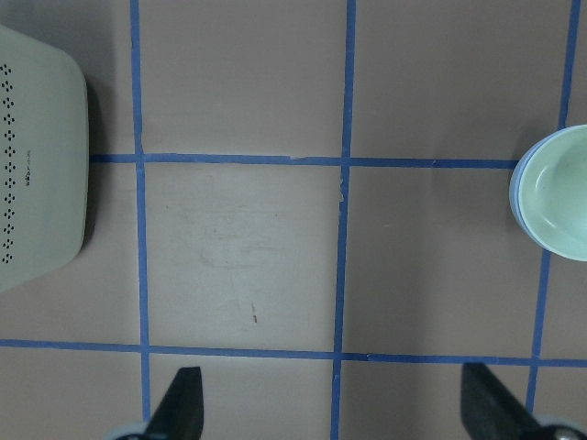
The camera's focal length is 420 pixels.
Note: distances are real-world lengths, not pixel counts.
From the spot at pixel 355,342 to the spot at pixel 351,423 it is 4.3 inches.
From the spot at pixel 346,110 to the spot at pixel 302,363 it is 12.3 inches.
From the spot at pixel 489,115 to the spot at pixel 364,333 it is 11.6 inches.
The distance from the camera to the spot at pixel 351,423 is 21.3 inches.
In this image, the depth of the spot at pixel 346,110 is roughly 19.1 inches.
The camera's distance to the spot at pixel 355,342 comes out to 20.7 inches.
From the viewpoint of this photo, the spot at pixel 302,363 is 21.0 inches away.
